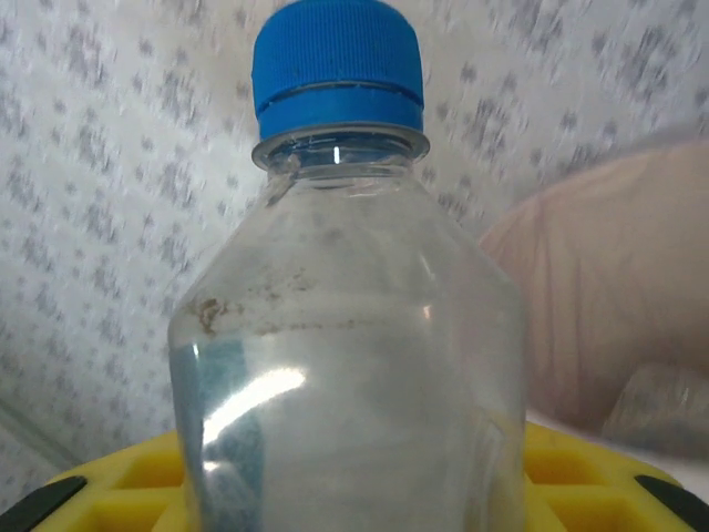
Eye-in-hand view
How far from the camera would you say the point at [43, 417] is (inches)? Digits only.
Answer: 28.6
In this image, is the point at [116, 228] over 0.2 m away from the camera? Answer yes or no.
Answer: yes
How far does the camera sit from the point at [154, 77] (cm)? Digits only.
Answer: 37.2
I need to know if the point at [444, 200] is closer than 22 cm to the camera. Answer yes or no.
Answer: no
